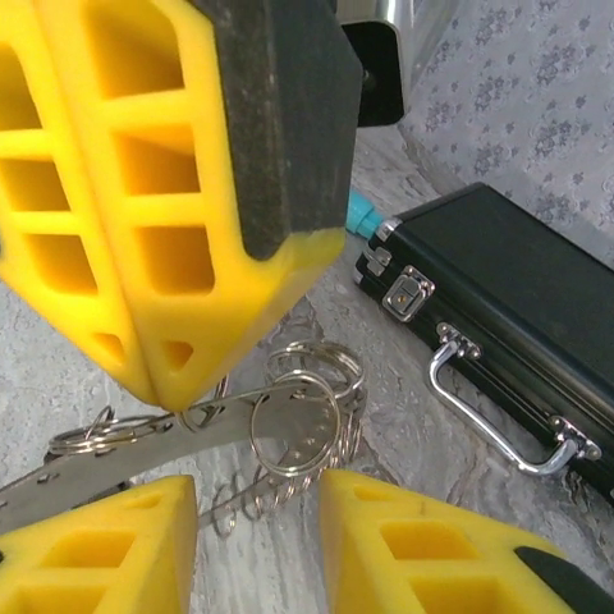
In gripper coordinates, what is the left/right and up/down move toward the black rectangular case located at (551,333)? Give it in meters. In the end effector's frame, pointing the fingers straight at the black rectangular case located at (551,333) calls for a shift of 0.203 m right and 0.088 m down.
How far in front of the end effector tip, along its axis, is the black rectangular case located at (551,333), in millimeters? Something like 227 mm.
